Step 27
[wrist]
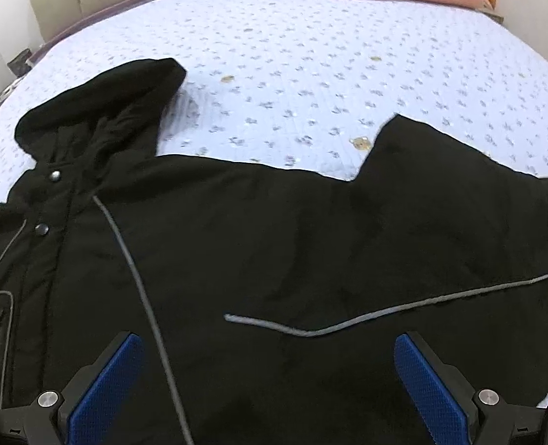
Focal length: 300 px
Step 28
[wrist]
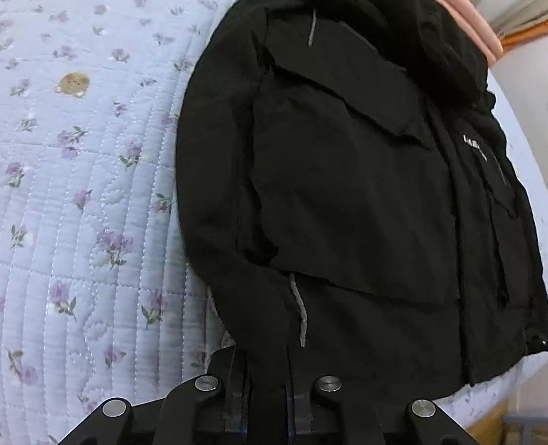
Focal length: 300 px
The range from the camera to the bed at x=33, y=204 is 0.11 m.
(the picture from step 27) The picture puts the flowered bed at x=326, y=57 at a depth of 0.40 m.
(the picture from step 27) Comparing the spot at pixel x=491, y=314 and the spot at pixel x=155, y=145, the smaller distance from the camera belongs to the spot at pixel x=491, y=314.
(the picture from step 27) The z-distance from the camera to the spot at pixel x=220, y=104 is 0.35 m.
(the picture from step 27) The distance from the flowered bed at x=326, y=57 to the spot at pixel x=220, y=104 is 0.19 m.
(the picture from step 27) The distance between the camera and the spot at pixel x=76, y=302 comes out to 0.19 m.
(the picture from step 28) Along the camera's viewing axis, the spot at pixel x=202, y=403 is 0.07 m out.
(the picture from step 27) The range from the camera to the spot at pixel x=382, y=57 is 0.40 m.
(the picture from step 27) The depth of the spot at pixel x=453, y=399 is 0.06 m.
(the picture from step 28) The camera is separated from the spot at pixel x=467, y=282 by 0.22 m.
